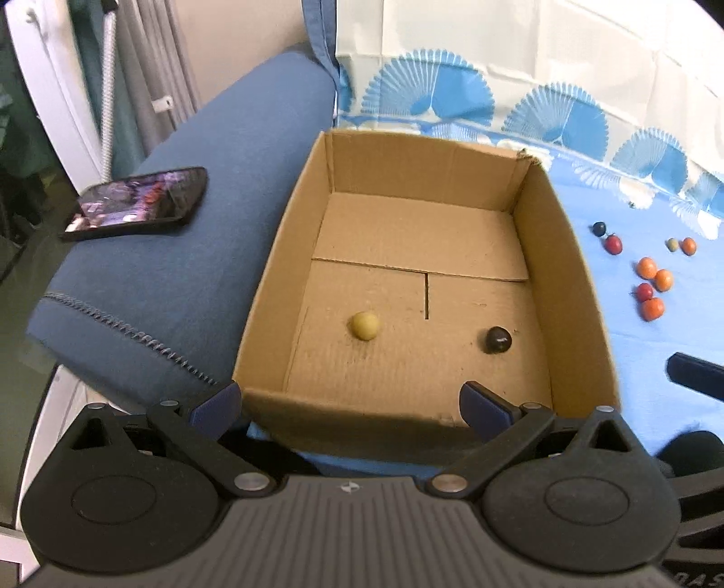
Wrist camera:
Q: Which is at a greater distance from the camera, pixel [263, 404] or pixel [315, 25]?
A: pixel [315, 25]
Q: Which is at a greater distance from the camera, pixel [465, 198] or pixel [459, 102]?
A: pixel [459, 102]
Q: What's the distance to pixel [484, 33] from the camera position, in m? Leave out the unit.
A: 0.451
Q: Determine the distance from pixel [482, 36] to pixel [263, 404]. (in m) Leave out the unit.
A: 0.698
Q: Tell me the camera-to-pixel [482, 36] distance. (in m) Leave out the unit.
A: 0.458
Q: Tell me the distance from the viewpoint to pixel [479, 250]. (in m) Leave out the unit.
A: 0.400
